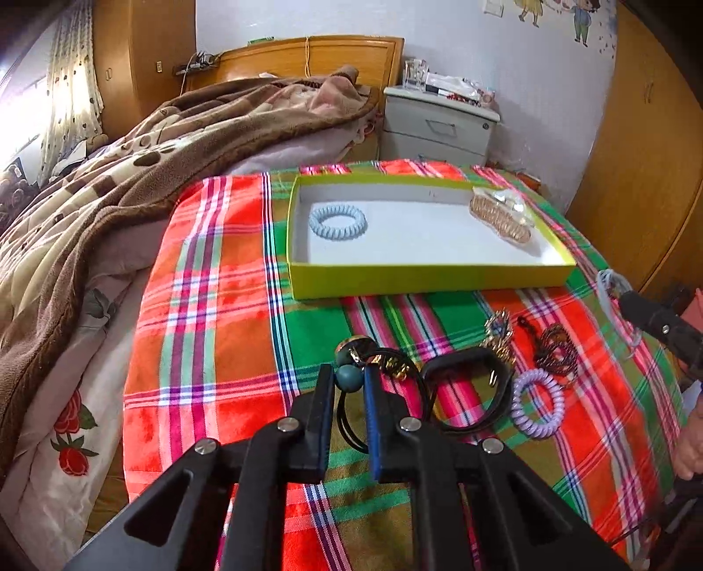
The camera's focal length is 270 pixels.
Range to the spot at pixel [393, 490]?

118 millimeters

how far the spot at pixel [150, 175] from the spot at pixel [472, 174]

547 millimeters

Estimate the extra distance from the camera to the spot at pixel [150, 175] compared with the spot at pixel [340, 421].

194 millimeters

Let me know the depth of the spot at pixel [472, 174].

378 millimeters

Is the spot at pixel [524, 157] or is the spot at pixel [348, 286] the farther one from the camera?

The spot at pixel [524, 157]

